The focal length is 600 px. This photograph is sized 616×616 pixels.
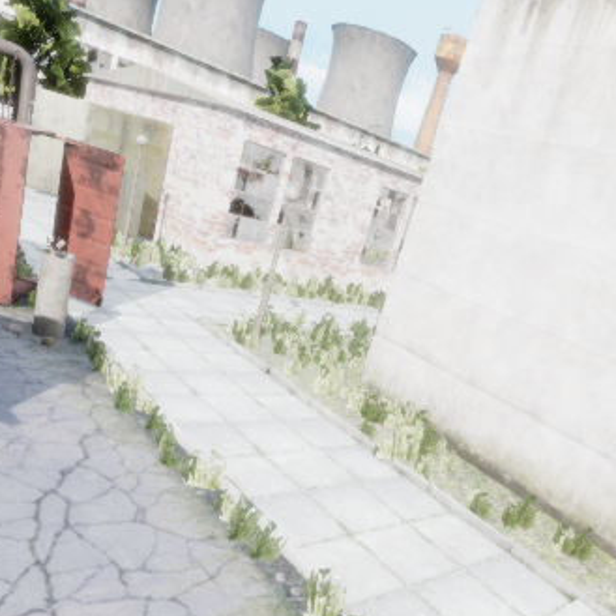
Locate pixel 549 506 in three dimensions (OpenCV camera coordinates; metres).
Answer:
(3.80, 3.12, 8.83)

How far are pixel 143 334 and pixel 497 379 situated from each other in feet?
22.6

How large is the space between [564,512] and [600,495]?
2.11 feet

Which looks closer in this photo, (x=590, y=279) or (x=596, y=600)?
(x=596, y=600)

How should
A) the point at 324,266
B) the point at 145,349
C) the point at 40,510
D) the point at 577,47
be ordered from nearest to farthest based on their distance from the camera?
the point at 40,510 < the point at 577,47 < the point at 145,349 < the point at 324,266

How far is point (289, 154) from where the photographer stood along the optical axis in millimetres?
21251

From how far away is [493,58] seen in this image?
35.0ft

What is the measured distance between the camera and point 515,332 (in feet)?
31.8

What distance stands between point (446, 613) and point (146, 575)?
3072mm

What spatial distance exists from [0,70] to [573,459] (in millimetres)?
32559

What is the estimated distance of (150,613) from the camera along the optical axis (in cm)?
487

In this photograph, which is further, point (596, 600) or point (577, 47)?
point (577, 47)

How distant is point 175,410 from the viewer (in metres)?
8.92

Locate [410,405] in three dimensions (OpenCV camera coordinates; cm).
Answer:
(196, 186, 1103)

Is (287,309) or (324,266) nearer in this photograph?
(287,309)

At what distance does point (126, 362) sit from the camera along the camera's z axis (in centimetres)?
1046

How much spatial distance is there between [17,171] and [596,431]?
10.4 metres

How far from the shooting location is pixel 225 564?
5748 mm

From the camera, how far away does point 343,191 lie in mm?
23097

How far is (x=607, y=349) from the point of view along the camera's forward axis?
27.8 ft

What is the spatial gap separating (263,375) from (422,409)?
3154 mm

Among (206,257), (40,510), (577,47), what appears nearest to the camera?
(40,510)

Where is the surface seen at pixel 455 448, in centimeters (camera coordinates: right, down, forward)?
(266, 253, 1032)
